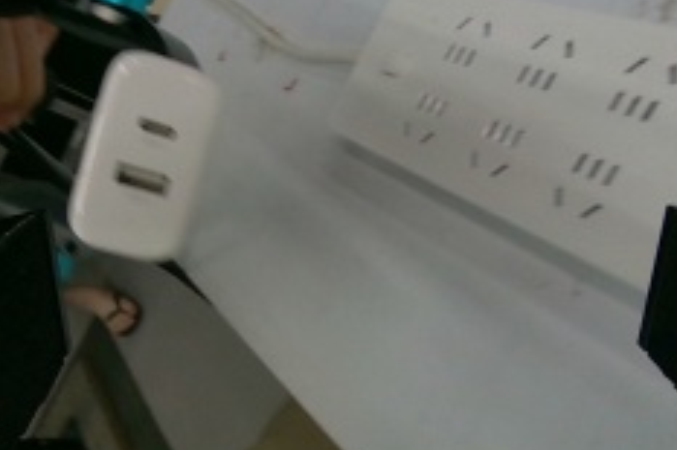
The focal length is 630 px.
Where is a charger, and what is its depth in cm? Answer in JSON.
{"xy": [143, 155], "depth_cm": 13.8}
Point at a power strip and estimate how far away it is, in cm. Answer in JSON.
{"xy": [608, 123], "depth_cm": 22.5}
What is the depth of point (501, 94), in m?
0.261
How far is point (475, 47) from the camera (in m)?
0.275
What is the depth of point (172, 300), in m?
1.644
